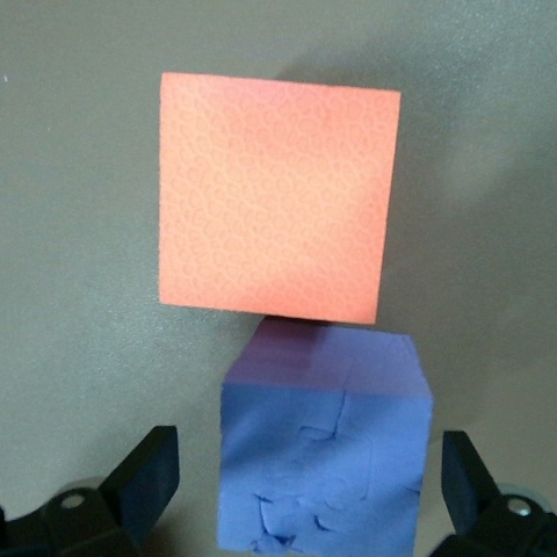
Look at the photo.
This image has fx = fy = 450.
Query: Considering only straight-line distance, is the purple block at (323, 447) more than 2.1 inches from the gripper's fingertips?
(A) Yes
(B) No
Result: B
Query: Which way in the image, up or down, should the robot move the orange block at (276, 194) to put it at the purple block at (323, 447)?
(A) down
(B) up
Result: A
